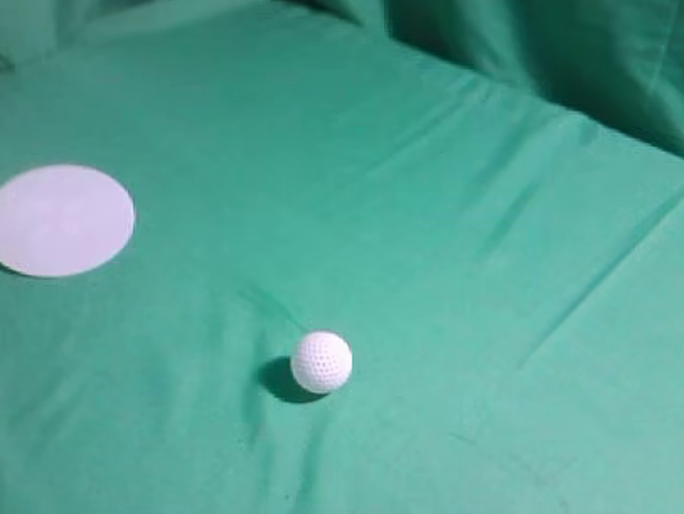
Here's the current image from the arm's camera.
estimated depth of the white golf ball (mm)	518
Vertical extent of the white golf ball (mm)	39
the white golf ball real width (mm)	38
